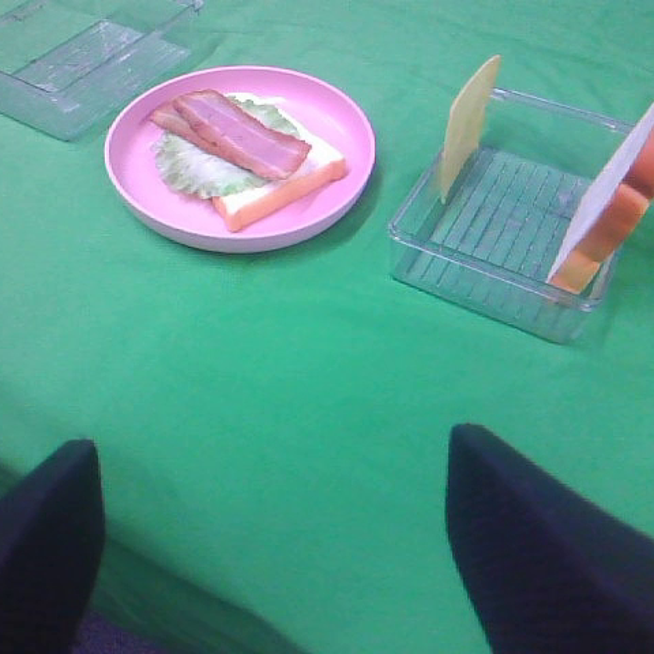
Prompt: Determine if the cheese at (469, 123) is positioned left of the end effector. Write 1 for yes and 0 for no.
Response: 0

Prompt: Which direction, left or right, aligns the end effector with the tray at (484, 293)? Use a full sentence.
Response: Relative to the gripper, the tray at (484, 293) is on the right.

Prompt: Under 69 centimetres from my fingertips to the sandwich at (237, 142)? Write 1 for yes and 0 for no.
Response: 1

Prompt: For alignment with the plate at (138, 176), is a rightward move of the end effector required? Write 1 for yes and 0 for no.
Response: 0

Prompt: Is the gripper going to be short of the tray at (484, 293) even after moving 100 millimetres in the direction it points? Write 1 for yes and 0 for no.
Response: 1

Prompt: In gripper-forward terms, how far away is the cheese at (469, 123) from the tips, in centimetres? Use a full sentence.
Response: The remaining forward travel before the fingers are even with the cheese at (469, 123) is 41.6 centimetres.

